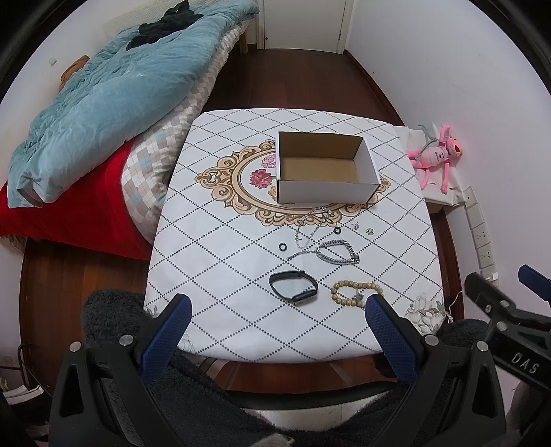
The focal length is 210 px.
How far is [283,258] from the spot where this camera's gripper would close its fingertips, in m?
0.218

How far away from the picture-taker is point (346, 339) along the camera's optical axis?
0.298 meters

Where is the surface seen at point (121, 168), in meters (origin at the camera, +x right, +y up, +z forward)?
(-0.346, 0.144, 0.360)

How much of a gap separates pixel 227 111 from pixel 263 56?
1.720 meters

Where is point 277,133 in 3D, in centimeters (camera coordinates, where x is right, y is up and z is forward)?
(0.0, 18.6, 36.1)

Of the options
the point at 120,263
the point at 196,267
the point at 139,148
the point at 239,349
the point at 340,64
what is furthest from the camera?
the point at 340,64

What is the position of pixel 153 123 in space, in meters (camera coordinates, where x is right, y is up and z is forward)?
(-0.321, 0.285, 0.427)

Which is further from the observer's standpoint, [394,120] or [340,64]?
[340,64]

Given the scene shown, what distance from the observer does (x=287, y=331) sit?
304mm

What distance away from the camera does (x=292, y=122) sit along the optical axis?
47.5cm

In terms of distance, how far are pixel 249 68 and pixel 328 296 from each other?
1.872 m

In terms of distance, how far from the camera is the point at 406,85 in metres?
0.892

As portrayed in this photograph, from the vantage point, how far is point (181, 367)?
24.0 centimetres

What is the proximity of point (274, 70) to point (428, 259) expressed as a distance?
1774 millimetres

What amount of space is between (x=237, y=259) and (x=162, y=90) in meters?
0.469

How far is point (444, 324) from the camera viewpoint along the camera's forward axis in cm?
30.4

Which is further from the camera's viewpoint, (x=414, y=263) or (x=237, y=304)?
(x=414, y=263)

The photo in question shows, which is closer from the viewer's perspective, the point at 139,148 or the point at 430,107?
the point at 139,148

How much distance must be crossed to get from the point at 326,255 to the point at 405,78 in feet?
4.432

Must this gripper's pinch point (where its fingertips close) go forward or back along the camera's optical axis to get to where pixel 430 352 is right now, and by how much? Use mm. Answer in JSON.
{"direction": "back", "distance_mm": 76}

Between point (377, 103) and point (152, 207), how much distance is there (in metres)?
1.636

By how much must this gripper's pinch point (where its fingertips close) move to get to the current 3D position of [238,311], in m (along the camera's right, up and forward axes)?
(-0.061, -0.088, 0.183)

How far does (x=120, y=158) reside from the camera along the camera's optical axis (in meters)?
0.360

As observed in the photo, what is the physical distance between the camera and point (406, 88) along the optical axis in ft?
2.941

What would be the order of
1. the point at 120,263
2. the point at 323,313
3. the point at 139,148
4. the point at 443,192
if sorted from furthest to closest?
the point at 120,263
the point at 443,192
the point at 139,148
the point at 323,313

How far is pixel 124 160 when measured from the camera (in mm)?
368

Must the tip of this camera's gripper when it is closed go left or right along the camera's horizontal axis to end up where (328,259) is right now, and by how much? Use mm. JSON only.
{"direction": "right", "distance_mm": 86}
